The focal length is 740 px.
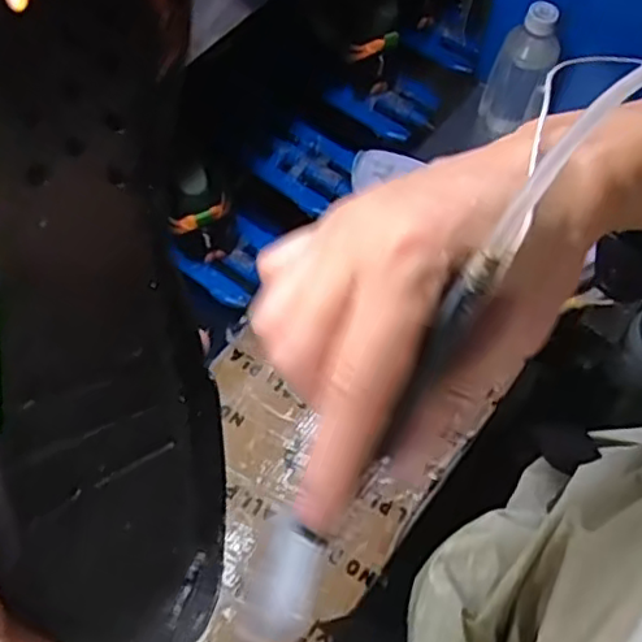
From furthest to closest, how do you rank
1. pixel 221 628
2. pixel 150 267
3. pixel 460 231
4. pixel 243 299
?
pixel 243 299 > pixel 221 628 > pixel 150 267 > pixel 460 231

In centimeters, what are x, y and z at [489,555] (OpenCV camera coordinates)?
(8.2, 11.1, 37.0)

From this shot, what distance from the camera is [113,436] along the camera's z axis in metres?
0.276

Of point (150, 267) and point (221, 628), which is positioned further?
point (221, 628)

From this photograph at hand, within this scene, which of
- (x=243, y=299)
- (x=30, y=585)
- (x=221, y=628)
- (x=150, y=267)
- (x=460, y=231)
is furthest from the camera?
(x=243, y=299)

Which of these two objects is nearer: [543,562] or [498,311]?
[498,311]

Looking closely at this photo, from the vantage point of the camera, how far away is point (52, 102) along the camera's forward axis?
0.762 feet

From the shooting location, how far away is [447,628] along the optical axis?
0.344m

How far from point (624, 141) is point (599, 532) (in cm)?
18.1

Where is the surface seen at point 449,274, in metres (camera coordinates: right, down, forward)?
(0.038, -0.014, 0.215)

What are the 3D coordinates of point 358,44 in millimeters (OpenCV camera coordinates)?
(45, -336, 864)

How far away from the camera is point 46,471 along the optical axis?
0.254 m

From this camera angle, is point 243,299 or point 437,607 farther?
point 243,299

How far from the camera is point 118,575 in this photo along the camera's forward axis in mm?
277

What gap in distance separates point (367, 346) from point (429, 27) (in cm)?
86.8

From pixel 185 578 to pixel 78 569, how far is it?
0.044 m

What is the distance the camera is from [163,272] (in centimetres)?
27.8

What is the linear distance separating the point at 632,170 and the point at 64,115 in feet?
0.631

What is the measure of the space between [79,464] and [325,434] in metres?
0.092

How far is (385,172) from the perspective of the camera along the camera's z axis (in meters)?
0.793

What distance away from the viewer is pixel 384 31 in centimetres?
84.8

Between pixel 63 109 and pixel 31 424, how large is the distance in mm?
100

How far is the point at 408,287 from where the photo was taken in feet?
0.705
